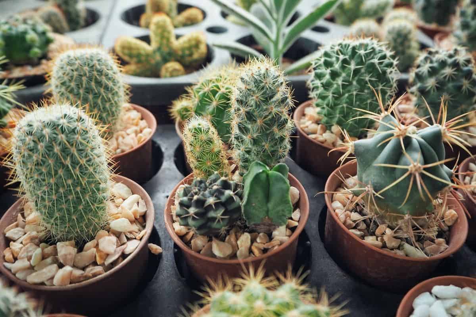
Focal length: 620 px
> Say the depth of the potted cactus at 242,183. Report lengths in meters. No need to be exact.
About 0.29 m.
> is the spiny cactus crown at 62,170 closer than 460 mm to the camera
Yes.
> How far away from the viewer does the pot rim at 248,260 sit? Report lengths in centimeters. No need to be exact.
About 26 cm.
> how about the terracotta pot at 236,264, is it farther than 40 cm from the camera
No.
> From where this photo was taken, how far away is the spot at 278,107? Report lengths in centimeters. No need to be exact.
About 28 cm.
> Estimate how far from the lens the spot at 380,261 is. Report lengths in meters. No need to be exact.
About 0.28 m.
